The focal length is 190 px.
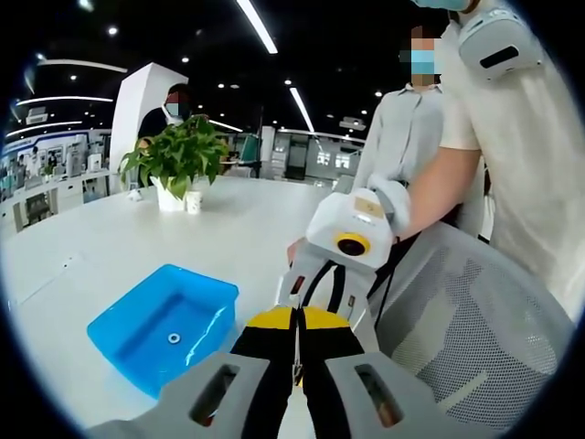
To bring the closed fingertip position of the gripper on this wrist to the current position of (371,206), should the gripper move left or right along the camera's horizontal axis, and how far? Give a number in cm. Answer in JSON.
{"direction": "right", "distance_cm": 5.9}

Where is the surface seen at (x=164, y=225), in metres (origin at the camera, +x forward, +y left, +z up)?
(0.462, 0.373, -0.012)

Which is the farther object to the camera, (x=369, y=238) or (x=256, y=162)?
(x=256, y=162)

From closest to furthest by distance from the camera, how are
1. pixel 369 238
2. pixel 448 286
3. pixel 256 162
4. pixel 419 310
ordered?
pixel 369 238
pixel 448 286
pixel 419 310
pixel 256 162

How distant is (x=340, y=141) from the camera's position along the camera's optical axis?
4.55m

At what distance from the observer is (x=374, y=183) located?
0.560ft

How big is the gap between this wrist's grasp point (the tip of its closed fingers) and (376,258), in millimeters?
81

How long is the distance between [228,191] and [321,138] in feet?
13.79

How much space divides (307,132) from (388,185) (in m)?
4.97

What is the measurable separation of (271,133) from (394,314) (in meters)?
5.02

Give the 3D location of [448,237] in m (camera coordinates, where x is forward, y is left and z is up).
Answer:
(0.250, -0.256, -0.027)

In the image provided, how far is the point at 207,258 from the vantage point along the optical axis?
1.149 feet

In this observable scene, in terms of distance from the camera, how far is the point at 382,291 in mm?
338

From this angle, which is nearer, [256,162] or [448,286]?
[448,286]

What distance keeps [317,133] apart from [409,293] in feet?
16.11

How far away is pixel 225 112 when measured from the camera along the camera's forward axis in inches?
167.38

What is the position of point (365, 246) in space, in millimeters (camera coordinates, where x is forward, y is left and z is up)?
(144, -54, -20)

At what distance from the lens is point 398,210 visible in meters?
0.15

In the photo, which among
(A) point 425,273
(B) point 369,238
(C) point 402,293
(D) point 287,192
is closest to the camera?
(B) point 369,238

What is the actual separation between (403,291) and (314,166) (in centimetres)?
476.6

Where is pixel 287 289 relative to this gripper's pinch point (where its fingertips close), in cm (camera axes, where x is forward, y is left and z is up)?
(5.7, 1.1, -0.5)

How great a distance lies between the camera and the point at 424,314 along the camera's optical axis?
22.5 centimetres

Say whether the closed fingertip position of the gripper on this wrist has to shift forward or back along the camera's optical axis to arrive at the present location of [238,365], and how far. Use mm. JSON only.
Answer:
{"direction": "back", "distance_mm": 65}

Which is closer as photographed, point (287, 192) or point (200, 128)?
point (200, 128)

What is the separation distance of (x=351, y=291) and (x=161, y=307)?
23.7 cm

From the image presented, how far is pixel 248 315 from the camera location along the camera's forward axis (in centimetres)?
23.3

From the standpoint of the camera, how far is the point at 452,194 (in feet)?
0.75
